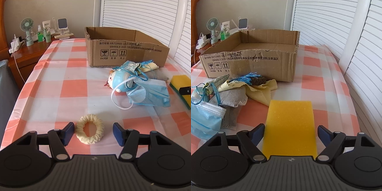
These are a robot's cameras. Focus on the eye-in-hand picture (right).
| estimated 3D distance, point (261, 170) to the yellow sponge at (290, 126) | 9 cm |
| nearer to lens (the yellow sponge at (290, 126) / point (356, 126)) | The yellow sponge at (290, 126) |
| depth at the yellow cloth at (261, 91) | 22 cm |
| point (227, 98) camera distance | 16 cm |
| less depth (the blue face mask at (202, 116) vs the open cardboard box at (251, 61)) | The blue face mask |
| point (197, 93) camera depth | 16 cm |
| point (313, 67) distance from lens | 32 cm |
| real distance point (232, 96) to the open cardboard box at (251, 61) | 9 cm |
